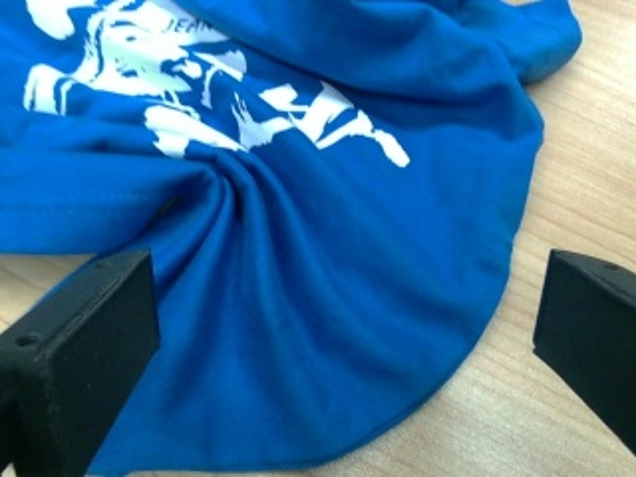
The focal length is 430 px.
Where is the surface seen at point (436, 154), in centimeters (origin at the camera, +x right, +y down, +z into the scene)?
(4.4, -3.1, 16.1)

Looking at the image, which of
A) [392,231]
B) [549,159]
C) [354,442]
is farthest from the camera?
[549,159]

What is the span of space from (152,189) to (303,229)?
48 mm

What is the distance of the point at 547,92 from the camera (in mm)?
193

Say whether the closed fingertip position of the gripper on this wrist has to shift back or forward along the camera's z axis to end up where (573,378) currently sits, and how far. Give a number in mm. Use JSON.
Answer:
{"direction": "back", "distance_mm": 30}

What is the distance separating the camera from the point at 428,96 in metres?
0.16

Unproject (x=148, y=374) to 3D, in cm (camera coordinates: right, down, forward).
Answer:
(-4.7, 3.8, 11.8)

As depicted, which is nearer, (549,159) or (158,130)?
(158,130)

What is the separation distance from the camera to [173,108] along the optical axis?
0.16 meters

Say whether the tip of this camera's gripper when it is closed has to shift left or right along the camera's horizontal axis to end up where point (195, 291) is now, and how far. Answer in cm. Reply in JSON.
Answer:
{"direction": "left", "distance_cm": 4.2}

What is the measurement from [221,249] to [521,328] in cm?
10.0

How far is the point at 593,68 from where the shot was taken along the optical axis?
8.02 inches

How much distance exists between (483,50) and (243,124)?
8.8 cm

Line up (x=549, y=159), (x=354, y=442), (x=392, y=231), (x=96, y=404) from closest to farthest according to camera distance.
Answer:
(x=96, y=404), (x=354, y=442), (x=392, y=231), (x=549, y=159)

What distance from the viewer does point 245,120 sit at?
0.16 meters

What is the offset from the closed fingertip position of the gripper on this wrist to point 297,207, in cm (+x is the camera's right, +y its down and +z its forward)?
(-1.3, -1.7, 3.3)

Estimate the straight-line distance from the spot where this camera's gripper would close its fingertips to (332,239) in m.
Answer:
0.03

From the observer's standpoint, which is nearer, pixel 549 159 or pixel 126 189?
pixel 126 189

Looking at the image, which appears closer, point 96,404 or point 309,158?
point 96,404

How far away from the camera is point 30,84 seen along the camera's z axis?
0.16 meters

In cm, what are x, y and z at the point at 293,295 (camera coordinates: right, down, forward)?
(-0.8, 1.8, 13.5)

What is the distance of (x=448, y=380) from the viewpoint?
132 millimetres

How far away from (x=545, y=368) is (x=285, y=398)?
0.269ft

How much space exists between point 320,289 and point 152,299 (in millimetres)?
58

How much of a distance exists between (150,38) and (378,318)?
150 mm

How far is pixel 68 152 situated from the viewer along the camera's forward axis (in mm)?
131

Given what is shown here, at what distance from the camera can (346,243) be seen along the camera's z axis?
0.469ft
